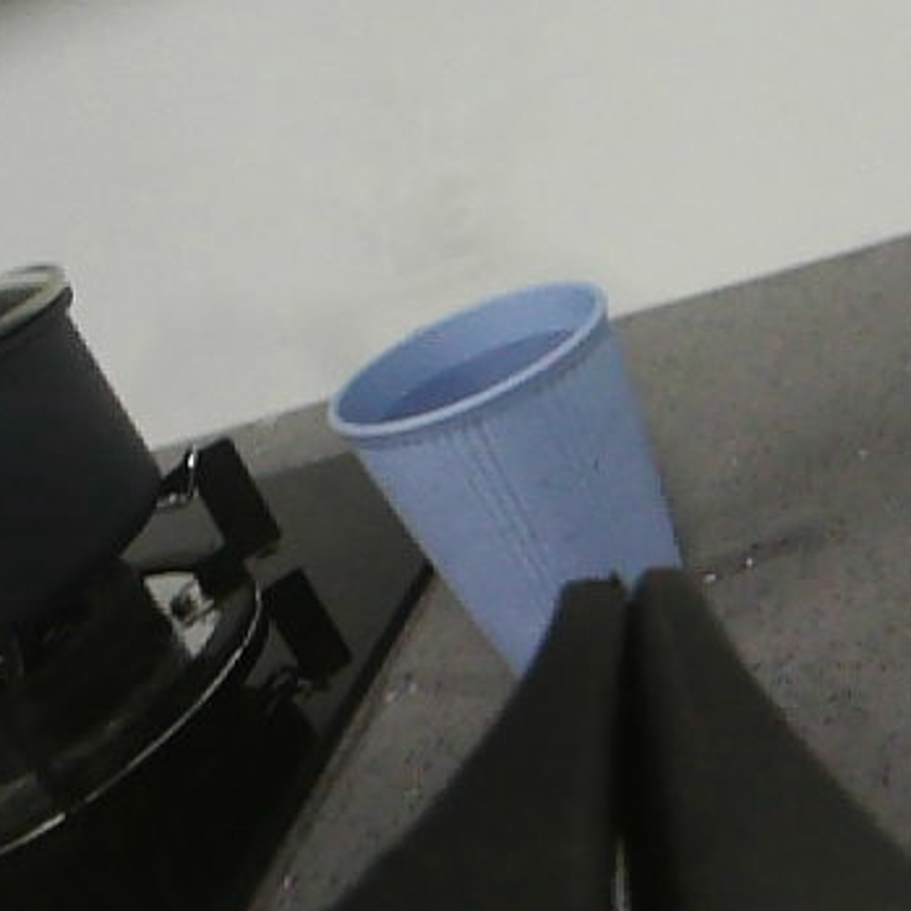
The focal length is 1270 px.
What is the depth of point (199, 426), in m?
0.74
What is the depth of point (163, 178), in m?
0.69
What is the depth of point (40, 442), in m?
0.41
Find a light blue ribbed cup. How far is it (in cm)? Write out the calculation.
Location: (515, 471)
Edges: (413, 539), (630, 389)
Size in the image = sqrt((630 - 413)^2 + (539 - 389)^2) = 264 px
Physical size: about 7.0 cm
Distance = focal length * physical size / size in the image = 1270 * 7.0 / 264 = 33.7 cm
